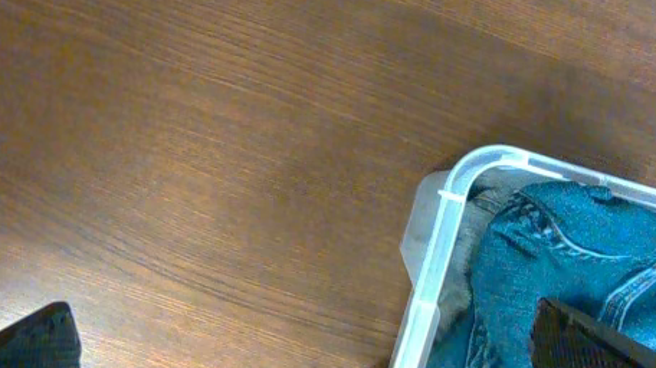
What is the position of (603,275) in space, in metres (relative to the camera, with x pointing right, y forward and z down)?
(0.160, 0.279, 0.053)

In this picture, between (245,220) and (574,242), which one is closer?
(574,242)

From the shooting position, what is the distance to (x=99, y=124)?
0.361 metres

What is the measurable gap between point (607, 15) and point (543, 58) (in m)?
0.062

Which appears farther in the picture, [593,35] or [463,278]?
[593,35]

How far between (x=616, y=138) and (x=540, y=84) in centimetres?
7.6

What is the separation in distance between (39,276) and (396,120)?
1.026 feet

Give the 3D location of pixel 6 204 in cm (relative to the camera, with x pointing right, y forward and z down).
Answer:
(-25.8, 36.3, 1.7)

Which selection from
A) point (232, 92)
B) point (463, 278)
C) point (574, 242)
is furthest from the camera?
point (232, 92)

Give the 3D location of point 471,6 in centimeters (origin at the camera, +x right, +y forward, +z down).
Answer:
(11.3, 36.6, -14.1)

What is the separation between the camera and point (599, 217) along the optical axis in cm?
23.1

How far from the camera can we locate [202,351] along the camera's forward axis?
37.8 centimetres

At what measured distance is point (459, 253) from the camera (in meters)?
0.301

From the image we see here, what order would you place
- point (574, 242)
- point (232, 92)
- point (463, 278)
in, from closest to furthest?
point (574, 242) < point (463, 278) < point (232, 92)

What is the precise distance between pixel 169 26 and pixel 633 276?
35.8cm

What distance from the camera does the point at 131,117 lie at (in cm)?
36.2

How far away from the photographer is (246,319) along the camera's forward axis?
0.378m

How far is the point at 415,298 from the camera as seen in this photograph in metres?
0.247

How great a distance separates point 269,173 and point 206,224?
6.5 centimetres

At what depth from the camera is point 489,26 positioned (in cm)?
36.8

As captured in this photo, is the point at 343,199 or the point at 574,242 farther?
the point at 343,199

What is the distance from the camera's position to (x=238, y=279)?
375 mm

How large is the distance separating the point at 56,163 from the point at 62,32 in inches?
4.11
